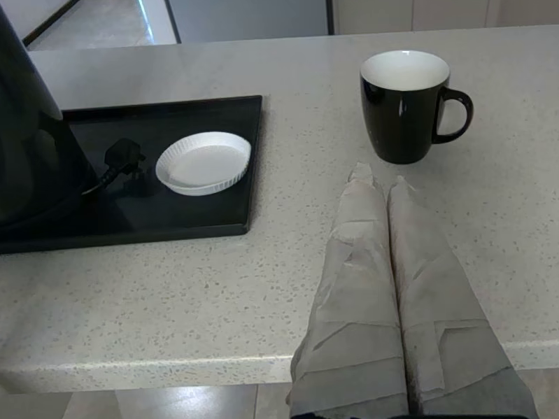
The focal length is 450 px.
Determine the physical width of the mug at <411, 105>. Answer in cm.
9.3 cm
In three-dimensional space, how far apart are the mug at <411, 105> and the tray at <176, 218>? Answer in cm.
24.7 cm
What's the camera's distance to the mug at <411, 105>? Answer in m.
0.425 m
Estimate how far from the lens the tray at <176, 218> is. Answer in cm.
43.4 cm
